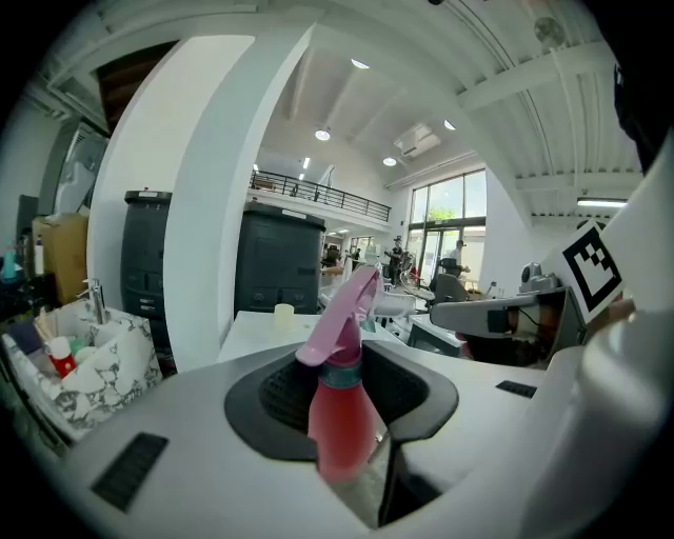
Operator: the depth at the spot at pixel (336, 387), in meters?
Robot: around 0.094 meters
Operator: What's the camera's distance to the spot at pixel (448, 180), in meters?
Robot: around 4.694 meters
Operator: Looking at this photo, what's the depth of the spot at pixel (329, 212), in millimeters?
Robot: around 5800 millimeters
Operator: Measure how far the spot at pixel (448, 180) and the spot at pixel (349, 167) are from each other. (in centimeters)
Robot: around 376.8 centimeters
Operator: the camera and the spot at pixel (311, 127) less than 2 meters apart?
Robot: no
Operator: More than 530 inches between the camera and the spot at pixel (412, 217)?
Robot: no
